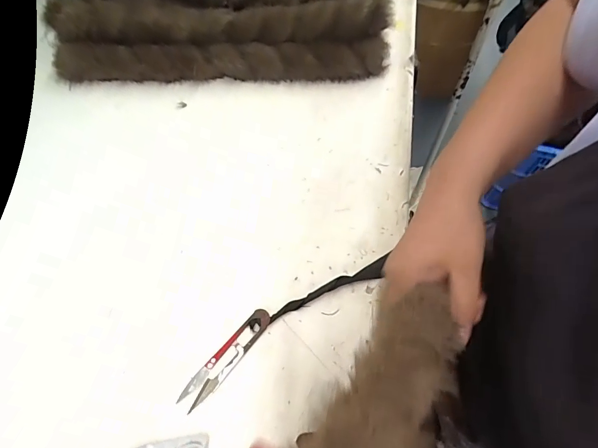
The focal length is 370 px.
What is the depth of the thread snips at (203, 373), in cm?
31.8
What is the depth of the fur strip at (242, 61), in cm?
44.9
